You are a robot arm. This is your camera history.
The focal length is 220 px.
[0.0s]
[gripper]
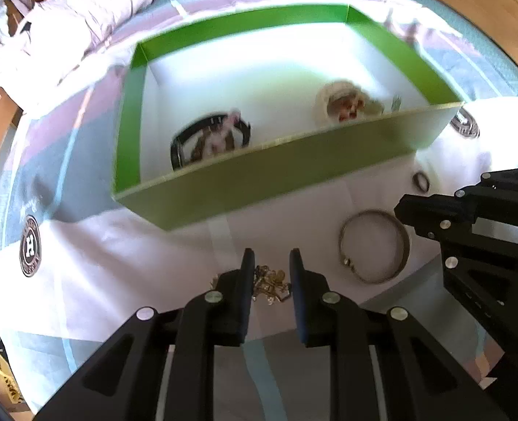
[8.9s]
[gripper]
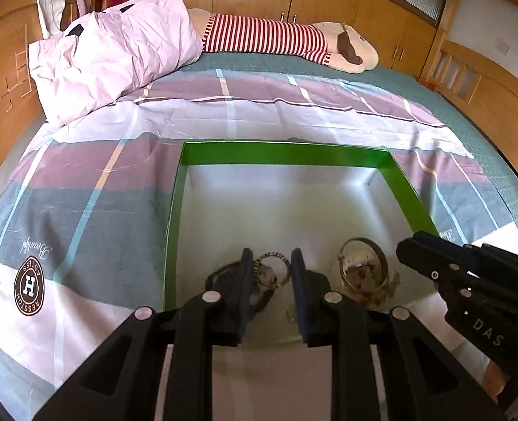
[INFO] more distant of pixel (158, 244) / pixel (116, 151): Pixel (116, 151).
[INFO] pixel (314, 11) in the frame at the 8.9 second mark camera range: 78.6 centimeters.
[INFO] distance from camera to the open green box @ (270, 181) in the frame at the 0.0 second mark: 15.0 centimeters.
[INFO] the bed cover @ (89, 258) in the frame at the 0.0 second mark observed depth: 16.5 centimeters.
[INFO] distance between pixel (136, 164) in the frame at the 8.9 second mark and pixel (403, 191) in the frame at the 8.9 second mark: 38.6 centimeters.
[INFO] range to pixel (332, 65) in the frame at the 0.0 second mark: 23.3 centimeters.
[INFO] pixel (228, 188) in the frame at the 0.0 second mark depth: 14.0 centimeters.
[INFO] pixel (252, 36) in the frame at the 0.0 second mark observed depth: 21.6 centimeters.
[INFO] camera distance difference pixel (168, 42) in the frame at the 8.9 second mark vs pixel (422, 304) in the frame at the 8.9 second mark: 25.7 centimeters.
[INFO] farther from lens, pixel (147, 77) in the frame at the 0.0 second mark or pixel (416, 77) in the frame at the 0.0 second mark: Pixel (147, 77) in the frame at the 0.0 second mark.
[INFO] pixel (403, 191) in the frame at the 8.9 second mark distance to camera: 25.0 centimeters.
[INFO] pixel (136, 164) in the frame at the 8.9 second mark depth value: 30.5 centimeters.
